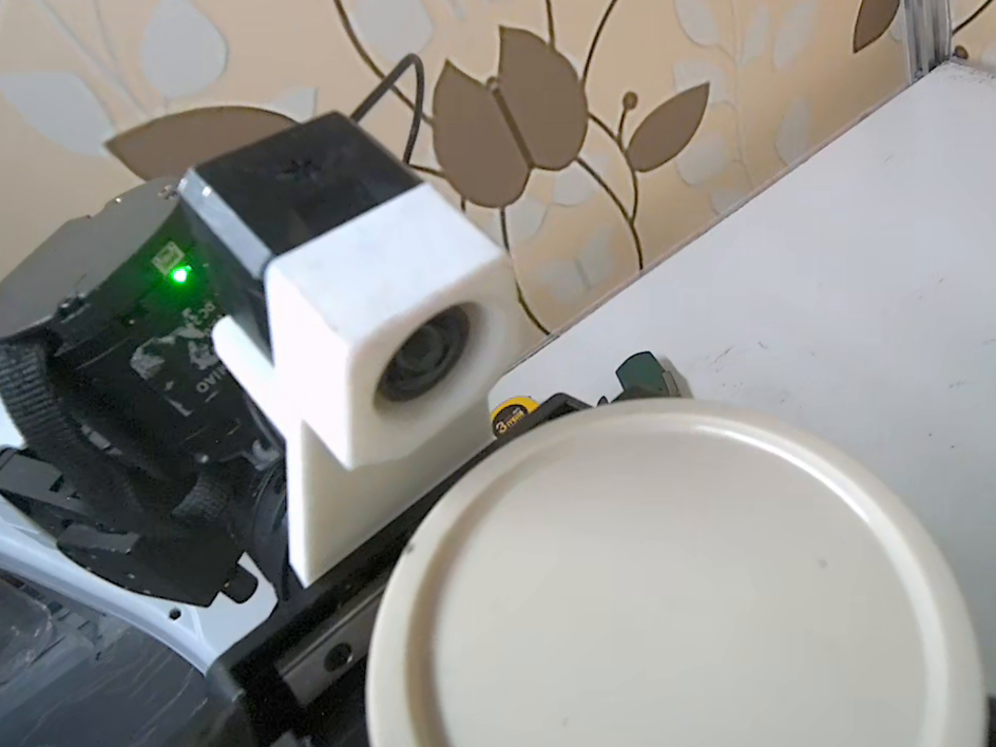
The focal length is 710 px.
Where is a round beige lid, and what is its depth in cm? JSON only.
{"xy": [678, 691], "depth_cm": 10.2}
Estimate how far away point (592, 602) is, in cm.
11.3
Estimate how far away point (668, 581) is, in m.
0.114
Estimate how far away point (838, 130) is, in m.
0.827
